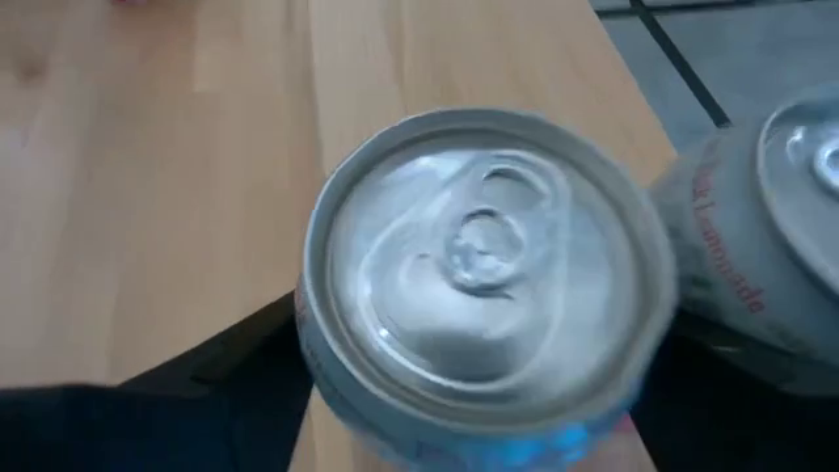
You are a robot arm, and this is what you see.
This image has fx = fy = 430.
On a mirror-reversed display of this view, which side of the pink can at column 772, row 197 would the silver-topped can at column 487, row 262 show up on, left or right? right
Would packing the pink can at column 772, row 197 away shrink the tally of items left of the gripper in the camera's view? no
